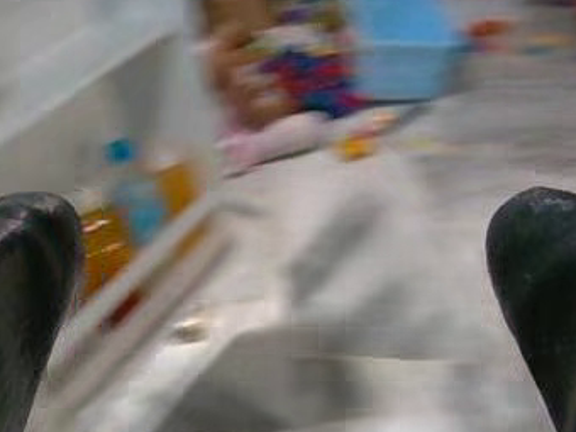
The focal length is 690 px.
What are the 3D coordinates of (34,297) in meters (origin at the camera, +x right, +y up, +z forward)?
(-0.032, -0.010, 0.085)

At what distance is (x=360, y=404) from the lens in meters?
1.048

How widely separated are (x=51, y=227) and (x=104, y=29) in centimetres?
77.9

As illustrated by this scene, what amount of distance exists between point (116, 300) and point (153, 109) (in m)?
0.243

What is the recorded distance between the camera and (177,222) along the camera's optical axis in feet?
2.830

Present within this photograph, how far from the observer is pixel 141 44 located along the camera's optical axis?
0.765m

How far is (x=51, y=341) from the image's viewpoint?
0.308ft

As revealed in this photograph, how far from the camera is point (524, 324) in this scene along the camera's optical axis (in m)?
0.095

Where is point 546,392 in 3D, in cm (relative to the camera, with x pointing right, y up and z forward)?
(3.3, -2.3, 9.2)

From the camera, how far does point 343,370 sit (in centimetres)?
109.9

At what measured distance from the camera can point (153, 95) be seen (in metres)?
0.852

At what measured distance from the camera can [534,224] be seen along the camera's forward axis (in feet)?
0.308

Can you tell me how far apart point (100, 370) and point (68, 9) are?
17.18 inches

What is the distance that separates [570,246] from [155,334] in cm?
82.7

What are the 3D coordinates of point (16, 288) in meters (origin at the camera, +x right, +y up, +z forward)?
(-0.032, -0.008, 0.078)

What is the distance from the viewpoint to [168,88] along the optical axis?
84.0 cm
